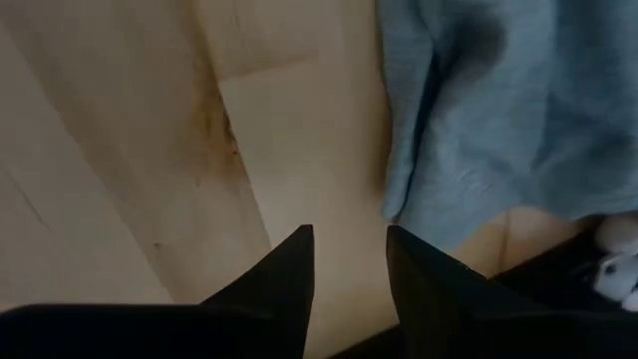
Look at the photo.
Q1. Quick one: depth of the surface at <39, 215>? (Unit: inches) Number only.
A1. 3.9

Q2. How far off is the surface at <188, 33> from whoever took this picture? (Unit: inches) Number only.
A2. 3.7

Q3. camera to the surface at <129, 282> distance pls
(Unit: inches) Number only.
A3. 4.8

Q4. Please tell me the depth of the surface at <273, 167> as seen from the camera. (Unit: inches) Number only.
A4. 4.8

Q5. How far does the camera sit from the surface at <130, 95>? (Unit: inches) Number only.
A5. 3.7

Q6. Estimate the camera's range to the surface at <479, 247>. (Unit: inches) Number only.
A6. 7.4

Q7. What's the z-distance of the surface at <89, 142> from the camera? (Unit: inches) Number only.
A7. 3.8

